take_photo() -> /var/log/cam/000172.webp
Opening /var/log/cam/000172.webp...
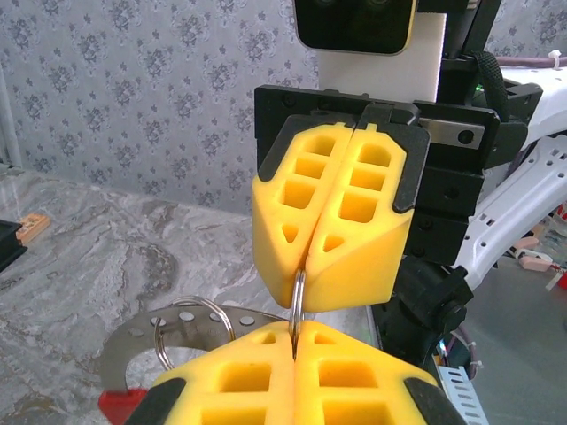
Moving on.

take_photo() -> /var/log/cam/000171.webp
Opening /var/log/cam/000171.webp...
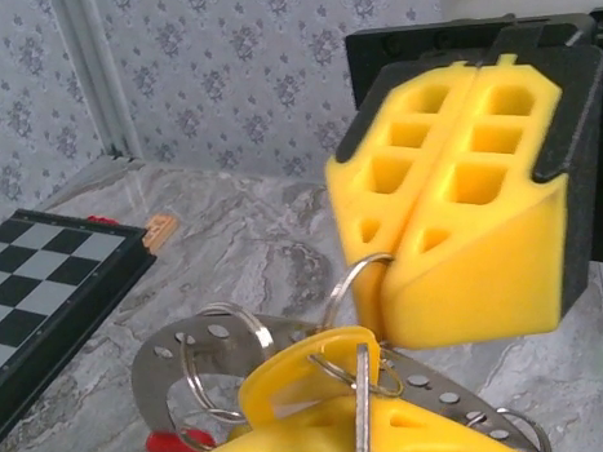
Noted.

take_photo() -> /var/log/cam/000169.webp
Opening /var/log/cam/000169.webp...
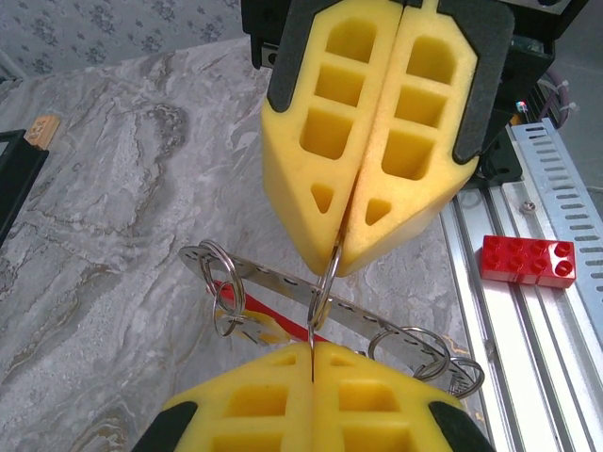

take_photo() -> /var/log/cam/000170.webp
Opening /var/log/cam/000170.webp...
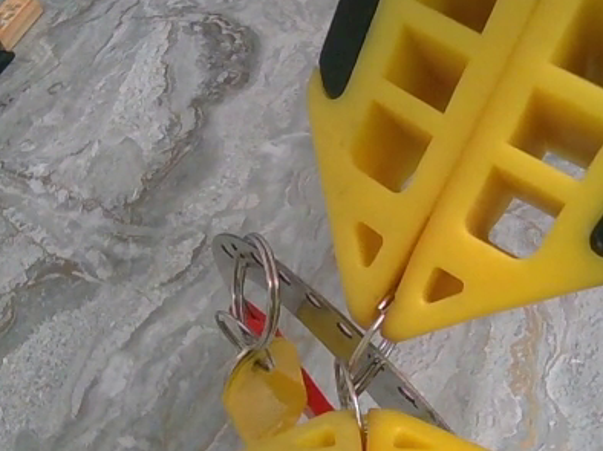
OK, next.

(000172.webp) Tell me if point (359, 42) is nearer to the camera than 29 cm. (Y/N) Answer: Y
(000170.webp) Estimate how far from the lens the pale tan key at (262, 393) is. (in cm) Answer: Somewhere near 14.5 cm.
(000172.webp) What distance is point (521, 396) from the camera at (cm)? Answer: 44.7 cm.
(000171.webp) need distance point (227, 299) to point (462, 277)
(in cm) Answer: About 47.5 cm apart.
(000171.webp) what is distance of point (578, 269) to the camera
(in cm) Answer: Roughly 10.4 cm.
